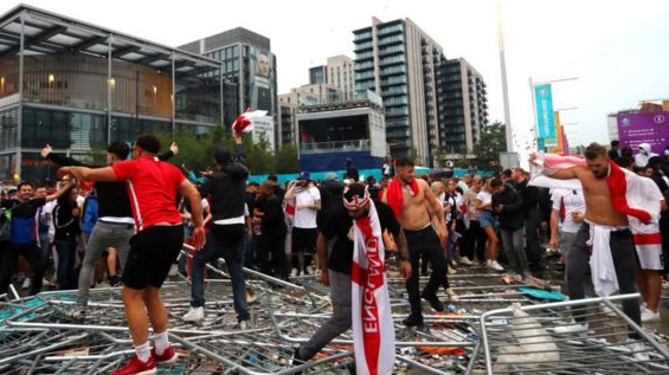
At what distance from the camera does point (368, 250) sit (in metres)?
3.33

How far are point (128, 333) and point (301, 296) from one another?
2.75 m

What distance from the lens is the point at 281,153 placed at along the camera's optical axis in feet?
181

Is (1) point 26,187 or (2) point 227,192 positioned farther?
(1) point 26,187

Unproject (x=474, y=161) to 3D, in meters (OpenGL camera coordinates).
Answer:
(19.74, 3.66, -55.26)

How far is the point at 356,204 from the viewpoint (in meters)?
3.36

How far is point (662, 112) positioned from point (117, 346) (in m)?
13.7

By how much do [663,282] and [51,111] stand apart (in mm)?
51145

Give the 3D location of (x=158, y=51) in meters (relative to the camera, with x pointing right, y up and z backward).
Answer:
(-22.37, 17.27, -50.16)

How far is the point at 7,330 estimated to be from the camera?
3982mm

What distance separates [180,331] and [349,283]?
185 cm

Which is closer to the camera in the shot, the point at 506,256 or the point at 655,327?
the point at 655,327

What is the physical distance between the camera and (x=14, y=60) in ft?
146

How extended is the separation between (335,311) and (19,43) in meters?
54.9

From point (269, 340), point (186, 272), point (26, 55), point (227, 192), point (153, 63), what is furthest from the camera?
point (153, 63)

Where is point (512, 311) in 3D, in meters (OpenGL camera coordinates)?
(1.37, -0.96, -3.00)

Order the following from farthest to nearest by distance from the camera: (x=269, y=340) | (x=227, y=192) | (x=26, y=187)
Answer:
1. (x=26, y=187)
2. (x=227, y=192)
3. (x=269, y=340)

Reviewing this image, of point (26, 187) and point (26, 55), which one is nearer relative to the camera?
point (26, 187)

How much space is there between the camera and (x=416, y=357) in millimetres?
3789

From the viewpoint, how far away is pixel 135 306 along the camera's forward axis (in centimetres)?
325

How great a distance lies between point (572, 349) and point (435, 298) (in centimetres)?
239

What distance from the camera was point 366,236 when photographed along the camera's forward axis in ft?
11.1

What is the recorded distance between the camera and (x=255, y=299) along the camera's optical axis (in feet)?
18.0
